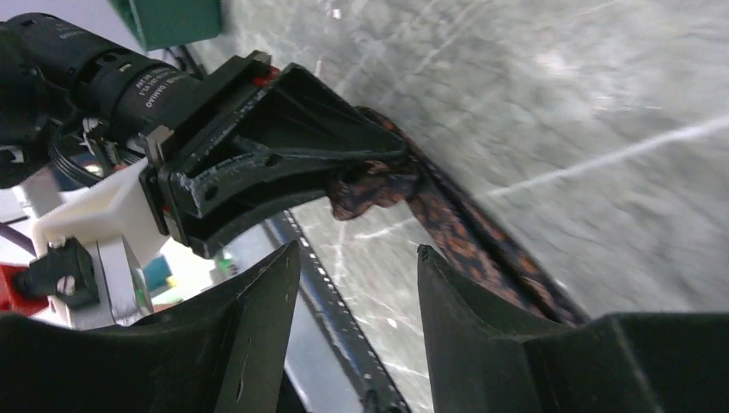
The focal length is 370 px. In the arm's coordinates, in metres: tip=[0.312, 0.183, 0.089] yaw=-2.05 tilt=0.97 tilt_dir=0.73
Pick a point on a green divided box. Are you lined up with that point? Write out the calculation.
Green divided box: at (168, 23)
Spot straight below the gripper: (485, 192)
Offset right in the image ≈ -0.360 m
Offset up in the image ≈ 0.049 m
Image right, in the arm's axes = (cos(yaw), sin(yaw)) = (cos(-2.05), sin(-2.05)) = (-0.461, -0.887)
Image up, in the arm's axes = (-sin(yaw), cos(yaw)) = (0.887, -0.461)
Move = offset right * image right + offset up * image up = -0.360 * (-0.461, -0.887) + 0.049 * (0.887, -0.461) = (0.209, 0.297) m
Goal = tip + move = (0.312, 0.183) + (0.209, 0.297) = (0.521, 0.480) m
Length of the move = sqrt(0.209^2 + 0.297^2) = 0.363 m
Lined up (within 0.02 m)? 0.363 >= 0.02, so no
